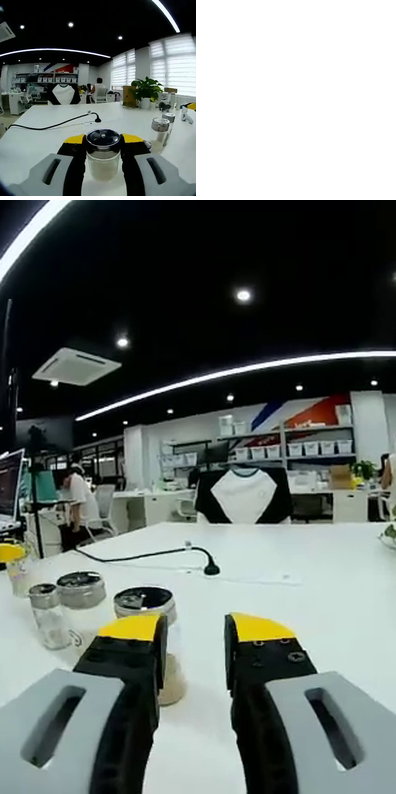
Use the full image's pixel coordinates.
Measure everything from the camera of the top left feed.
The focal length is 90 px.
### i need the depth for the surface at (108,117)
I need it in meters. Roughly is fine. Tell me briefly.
Estimated at 0.6 m.

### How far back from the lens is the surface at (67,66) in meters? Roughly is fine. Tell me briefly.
About 4.8 m.

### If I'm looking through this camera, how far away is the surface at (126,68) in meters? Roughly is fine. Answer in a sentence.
It's about 3.3 m away.

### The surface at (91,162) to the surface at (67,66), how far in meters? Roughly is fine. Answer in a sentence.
I get 5.4 m.

